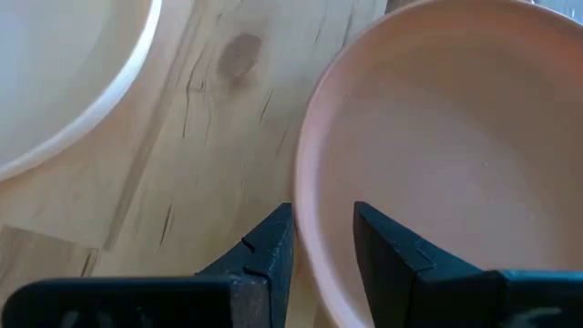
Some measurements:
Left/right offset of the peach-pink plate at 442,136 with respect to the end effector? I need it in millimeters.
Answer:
Right by 63 mm.
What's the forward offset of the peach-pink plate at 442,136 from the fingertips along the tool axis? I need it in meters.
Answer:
Roughly 0.05 m.
